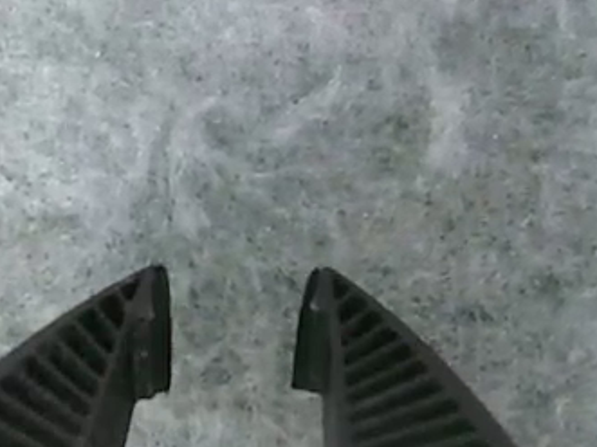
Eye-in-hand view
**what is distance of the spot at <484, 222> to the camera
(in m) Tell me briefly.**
Roughly 0.158 metres from the viewpoint.

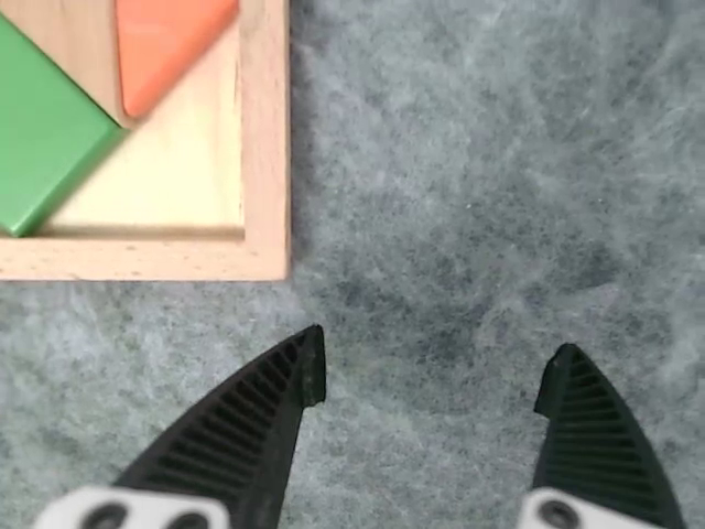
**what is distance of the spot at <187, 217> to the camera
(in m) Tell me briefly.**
Roughly 0.124 metres from the viewpoint.

